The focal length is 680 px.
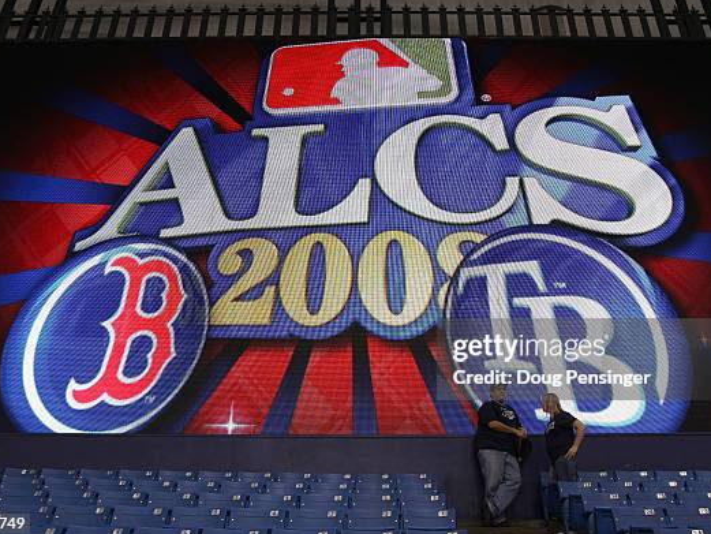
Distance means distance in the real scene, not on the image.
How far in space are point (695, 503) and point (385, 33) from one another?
6.76 metres

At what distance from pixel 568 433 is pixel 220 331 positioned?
10.8 feet

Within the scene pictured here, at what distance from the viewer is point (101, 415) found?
20.4 feet

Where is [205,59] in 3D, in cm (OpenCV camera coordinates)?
(-185, -255, 836)

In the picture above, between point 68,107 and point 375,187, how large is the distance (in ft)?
12.4

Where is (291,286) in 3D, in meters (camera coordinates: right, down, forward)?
(-0.64, 0.19, 6.76)

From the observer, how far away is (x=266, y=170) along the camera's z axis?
7510mm

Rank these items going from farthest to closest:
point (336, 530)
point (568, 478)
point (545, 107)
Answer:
point (545, 107), point (568, 478), point (336, 530)

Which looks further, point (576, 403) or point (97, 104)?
point (97, 104)

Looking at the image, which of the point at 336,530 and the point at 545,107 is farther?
the point at 545,107

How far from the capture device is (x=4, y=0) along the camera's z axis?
978 cm

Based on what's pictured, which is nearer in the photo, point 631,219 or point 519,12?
point 631,219

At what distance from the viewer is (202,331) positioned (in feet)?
21.5

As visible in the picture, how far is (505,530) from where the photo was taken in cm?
491

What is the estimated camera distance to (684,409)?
6.03m

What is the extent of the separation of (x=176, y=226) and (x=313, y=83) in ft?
7.97

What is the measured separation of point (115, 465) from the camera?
604 cm

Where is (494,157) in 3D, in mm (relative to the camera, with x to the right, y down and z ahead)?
(1521, -1193, 7394)

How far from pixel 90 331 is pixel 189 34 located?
4.83 meters

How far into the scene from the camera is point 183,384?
249 inches

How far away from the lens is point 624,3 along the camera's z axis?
9.88m

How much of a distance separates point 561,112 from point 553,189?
108cm

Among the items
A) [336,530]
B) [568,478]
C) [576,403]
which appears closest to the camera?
[336,530]
